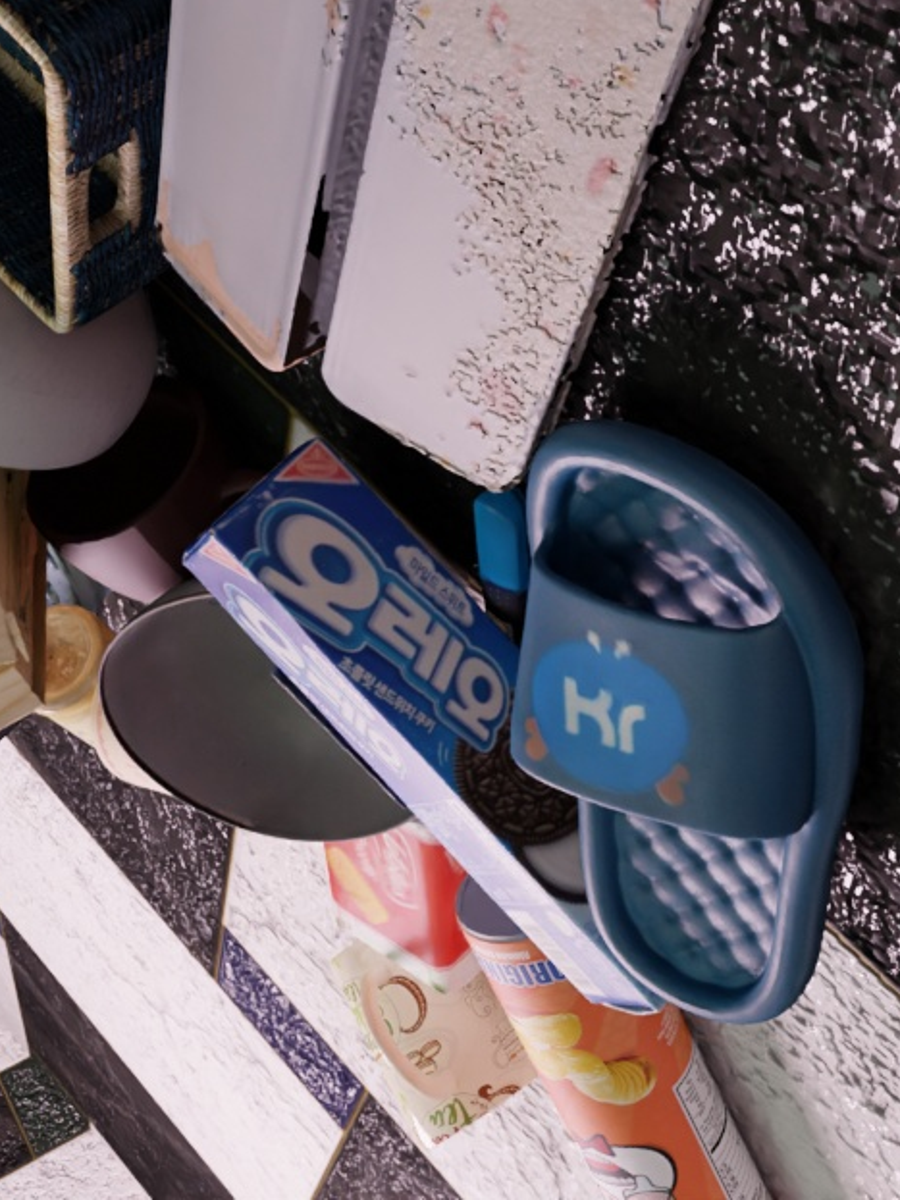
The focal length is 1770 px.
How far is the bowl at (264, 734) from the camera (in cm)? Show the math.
Edge pixels: (146, 607), (359, 839)
Actual size ≈ 13.0 cm
Size in pixels = √((359 - 146)² + (839 - 607)²) = 315 px
Distance from the camera = focal length · actual size / size in pixels = 1770 · 13.0 / 315 = 73.0 cm
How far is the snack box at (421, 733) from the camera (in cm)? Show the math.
Edge pixels: (213, 525), (661, 1002)
Actual size ≈ 23.2 cm
Size in pixels = √((661 - 213)² + (1002 - 525)²) = 654 px
Distance from the camera = focal length · actual size / size in pixels = 1770 · 23.2 / 654 = 62.8 cm
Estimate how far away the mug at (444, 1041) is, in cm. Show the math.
Edge pixels: (352, 940), (455, 1133)
Actual size ≈ 10.4 cm
Size in pixels = √((455 - 352)² + (1133 - 940)²) = 219 px
Distance from the camera = focal length · actual size / size in pixels = 1770 · 10.4 / 219 = 84.1 cm
